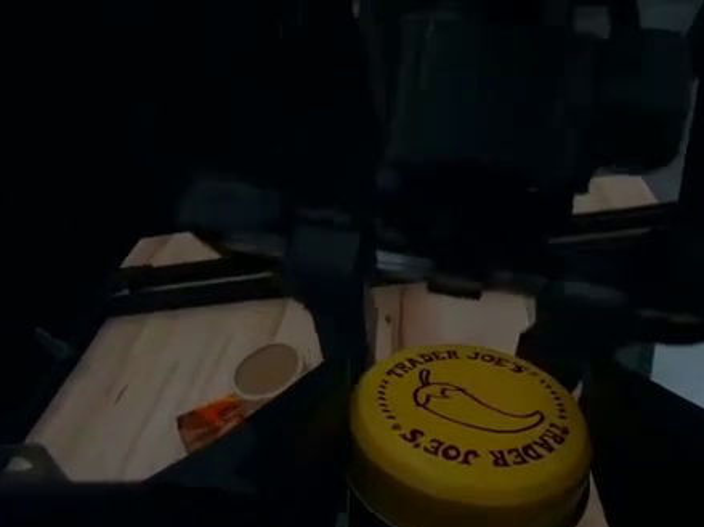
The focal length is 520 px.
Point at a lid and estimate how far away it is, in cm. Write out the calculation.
Location: (467, 423)
Opposite edges: (353, 449), (589, 449)
Apparent span = 589 - 353 = 236 px
Real span: about 3.9 cm
Depth = focal length * real span / apparent span = 520 * 3.9 / 236 = 8.6 cm
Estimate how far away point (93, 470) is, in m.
0.488
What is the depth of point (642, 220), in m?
0.608
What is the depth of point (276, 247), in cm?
17.4
